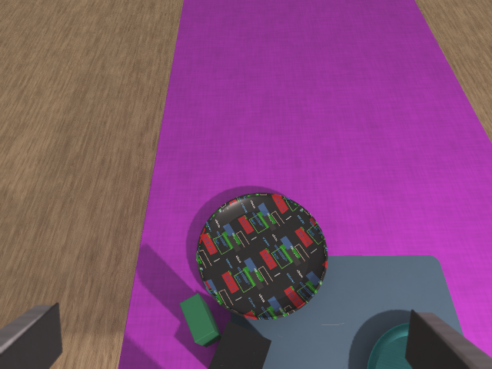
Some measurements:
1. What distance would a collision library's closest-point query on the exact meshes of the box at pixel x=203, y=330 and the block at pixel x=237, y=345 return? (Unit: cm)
0.5 centimeters
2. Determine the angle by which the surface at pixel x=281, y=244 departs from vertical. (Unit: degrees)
90°
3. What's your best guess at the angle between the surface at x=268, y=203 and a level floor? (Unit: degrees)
31°
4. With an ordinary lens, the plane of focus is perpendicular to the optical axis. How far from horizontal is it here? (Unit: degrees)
31°
